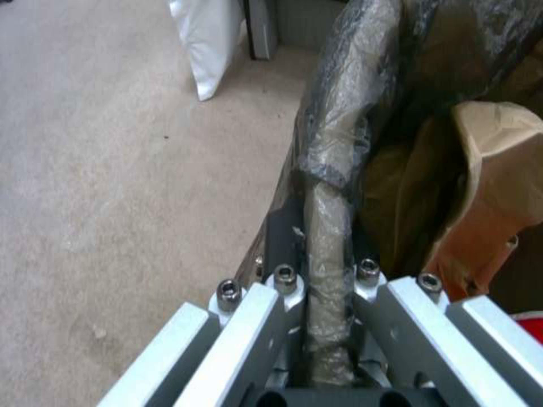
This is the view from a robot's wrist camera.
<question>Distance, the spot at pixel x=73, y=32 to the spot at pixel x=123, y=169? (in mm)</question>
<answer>778 mm</answer>
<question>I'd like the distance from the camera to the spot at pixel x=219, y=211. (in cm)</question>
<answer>61.9 cm</answer>
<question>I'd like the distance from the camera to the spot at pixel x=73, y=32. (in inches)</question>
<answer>45.4 in</answer>
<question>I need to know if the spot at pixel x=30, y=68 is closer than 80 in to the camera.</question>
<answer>Yes</answer>
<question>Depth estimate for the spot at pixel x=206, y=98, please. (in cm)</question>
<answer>82.4 cm</answer>
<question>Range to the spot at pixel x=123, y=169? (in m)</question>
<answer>0.719 m</answer>
